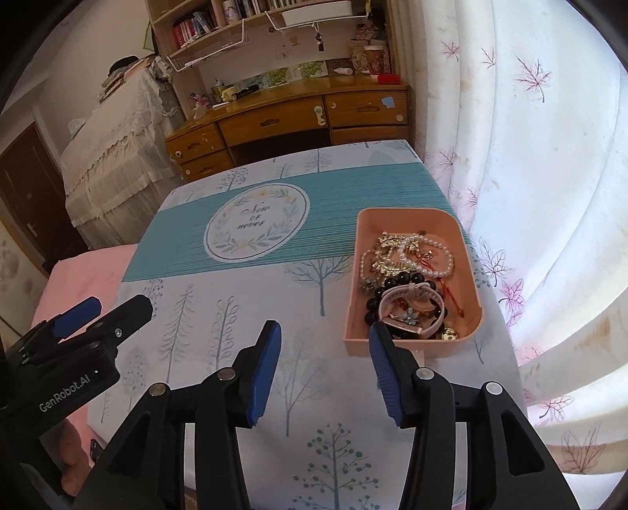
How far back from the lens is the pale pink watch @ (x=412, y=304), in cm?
24.6cm from the camera.
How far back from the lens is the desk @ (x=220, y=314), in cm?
30.2cm from the camera.
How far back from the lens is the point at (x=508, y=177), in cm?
27.5cm from the camera.
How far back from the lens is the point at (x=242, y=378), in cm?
7.3cm from the camera.
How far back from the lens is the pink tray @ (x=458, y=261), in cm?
25.9cm from the camera.
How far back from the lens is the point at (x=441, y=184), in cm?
69.9cm from the camera.
